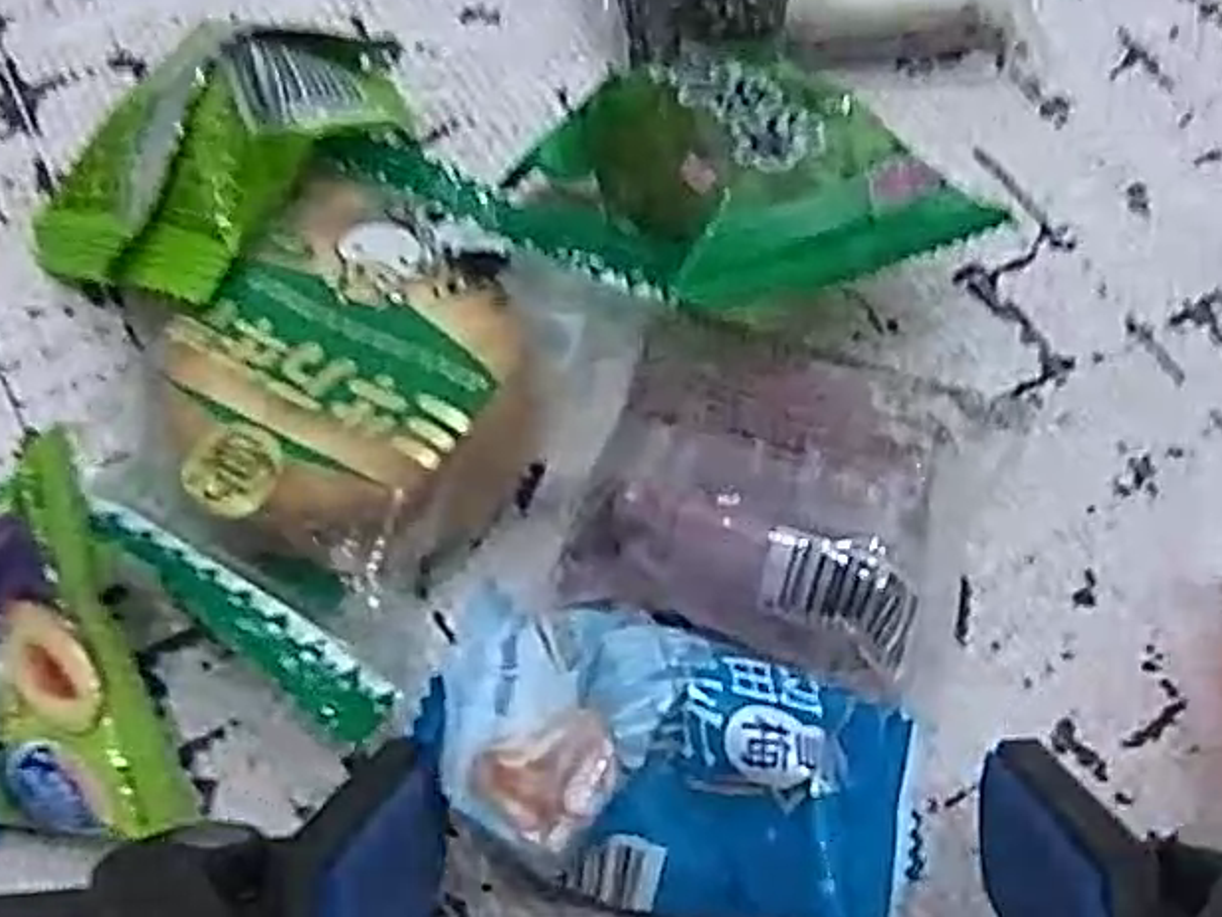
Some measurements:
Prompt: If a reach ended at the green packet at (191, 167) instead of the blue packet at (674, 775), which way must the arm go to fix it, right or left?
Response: right

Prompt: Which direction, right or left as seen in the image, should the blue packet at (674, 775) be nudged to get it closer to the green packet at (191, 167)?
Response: left

